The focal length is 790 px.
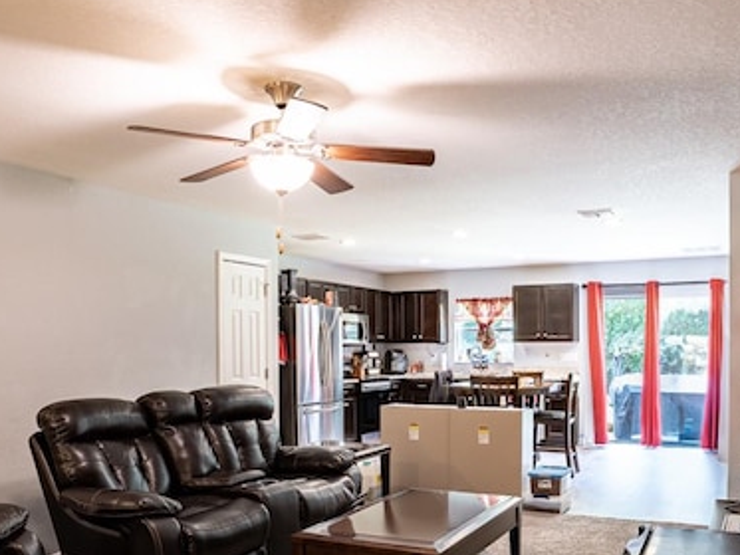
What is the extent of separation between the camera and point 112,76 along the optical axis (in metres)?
3.15

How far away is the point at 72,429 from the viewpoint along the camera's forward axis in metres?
3.93

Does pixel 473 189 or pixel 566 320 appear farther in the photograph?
pixel 566 320

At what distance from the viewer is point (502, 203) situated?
244 inches

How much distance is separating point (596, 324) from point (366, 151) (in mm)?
8013

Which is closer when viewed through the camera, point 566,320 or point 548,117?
point 548,117

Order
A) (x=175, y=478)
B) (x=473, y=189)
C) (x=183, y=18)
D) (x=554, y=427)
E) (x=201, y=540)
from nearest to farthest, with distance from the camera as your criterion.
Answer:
(x=183, y=18) → (x=201, y=540) → (x=175, y=478) → (x=473, y=189) → (x=554, y=427)

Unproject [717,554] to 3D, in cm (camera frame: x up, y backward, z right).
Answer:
(-67, -198, 83)

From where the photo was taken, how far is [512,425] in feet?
19.5

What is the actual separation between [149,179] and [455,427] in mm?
2936

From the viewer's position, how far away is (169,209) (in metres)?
5.85

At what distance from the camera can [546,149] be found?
181 inches

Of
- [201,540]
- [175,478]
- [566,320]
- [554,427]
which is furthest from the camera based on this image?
[566,320]

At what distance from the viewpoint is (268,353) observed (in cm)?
691

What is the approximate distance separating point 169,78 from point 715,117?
2.62m

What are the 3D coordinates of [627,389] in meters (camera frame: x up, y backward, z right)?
(-1.48, -10.66, 3.32)

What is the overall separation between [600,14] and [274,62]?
118 centimetres

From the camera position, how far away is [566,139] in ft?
14.4

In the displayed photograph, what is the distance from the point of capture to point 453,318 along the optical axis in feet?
38.3

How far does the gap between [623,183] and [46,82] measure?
12.7 feet

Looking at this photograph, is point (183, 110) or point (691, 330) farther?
point (691, 330)

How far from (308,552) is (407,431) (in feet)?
9.22

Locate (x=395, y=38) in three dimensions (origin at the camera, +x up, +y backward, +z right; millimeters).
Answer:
(850, -2910, 83)
